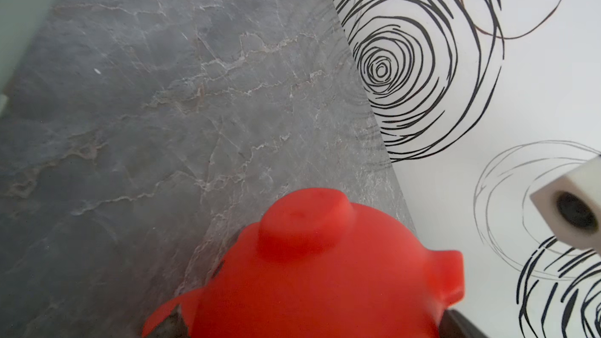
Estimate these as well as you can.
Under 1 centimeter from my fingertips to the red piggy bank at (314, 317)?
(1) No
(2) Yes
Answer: (1)
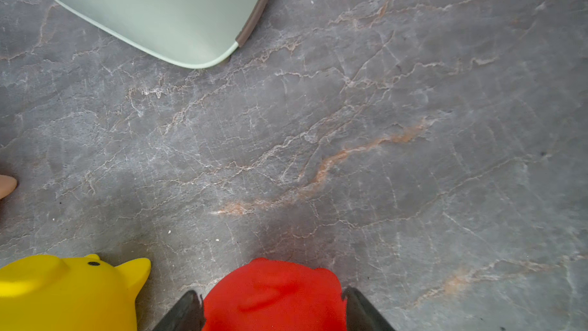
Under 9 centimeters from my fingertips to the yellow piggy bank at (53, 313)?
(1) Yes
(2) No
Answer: (2)
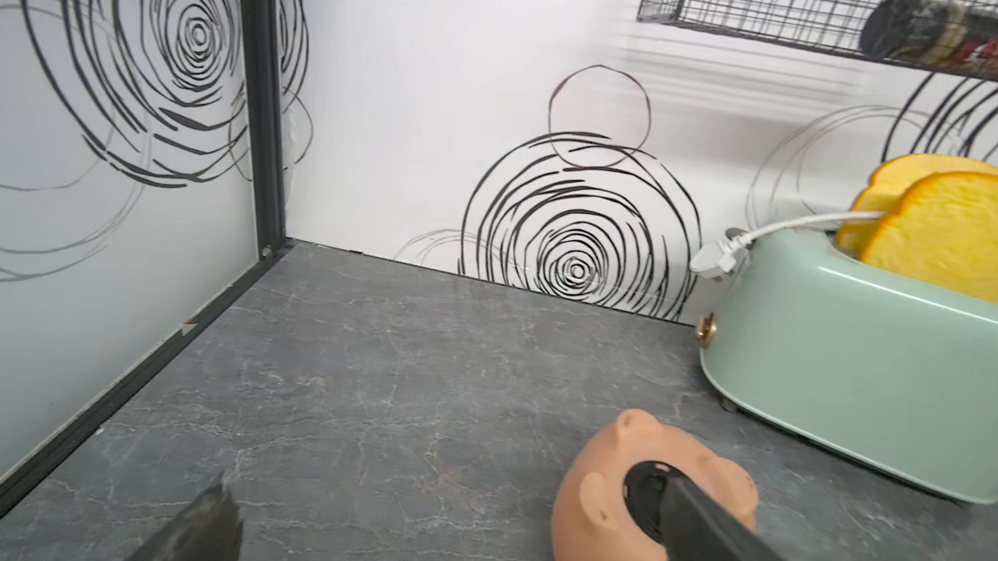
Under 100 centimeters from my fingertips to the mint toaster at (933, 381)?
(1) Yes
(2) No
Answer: (1)
